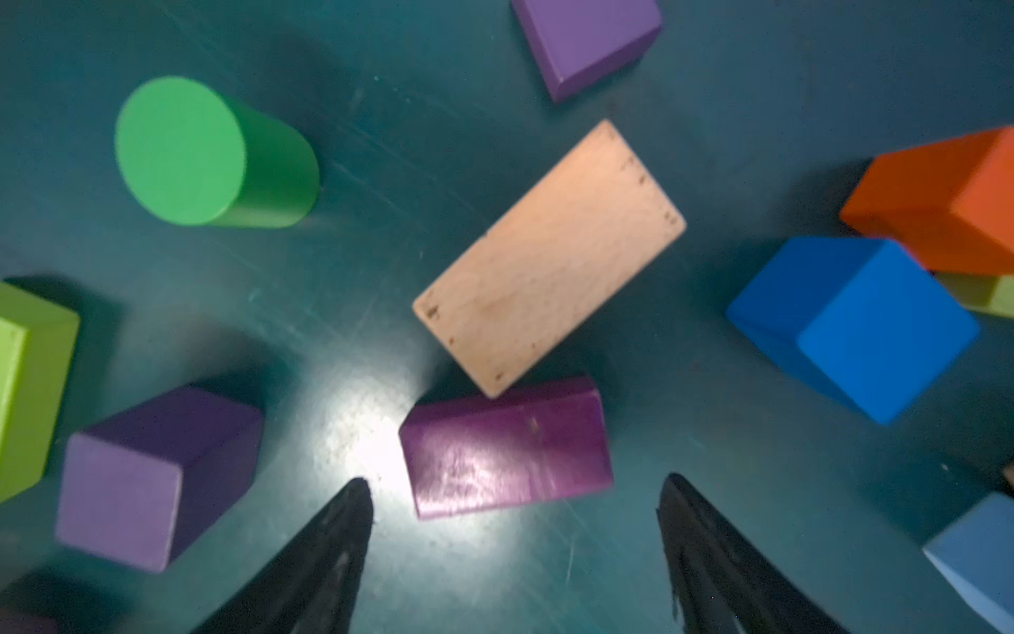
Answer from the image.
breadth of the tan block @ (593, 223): 28 mm
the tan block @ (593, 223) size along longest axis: 56 mm
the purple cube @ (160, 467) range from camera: 87 mm
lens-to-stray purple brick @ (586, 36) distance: 86 mm
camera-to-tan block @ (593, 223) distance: 77 mm
